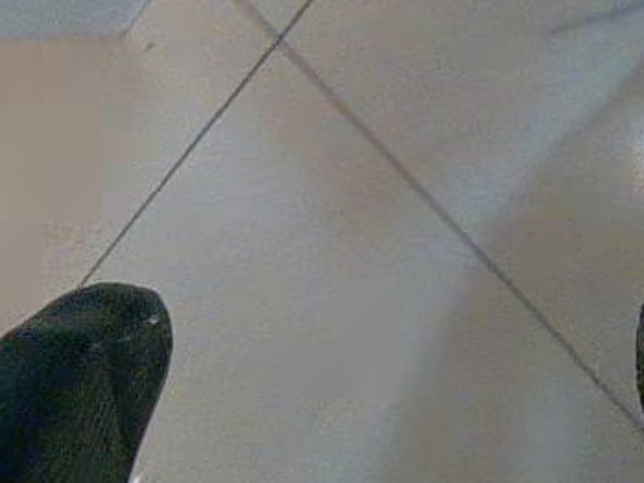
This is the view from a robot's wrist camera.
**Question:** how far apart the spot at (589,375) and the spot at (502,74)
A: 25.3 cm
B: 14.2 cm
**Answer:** A

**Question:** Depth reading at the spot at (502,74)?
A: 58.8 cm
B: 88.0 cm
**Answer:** A

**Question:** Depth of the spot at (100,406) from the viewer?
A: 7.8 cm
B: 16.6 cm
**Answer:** A

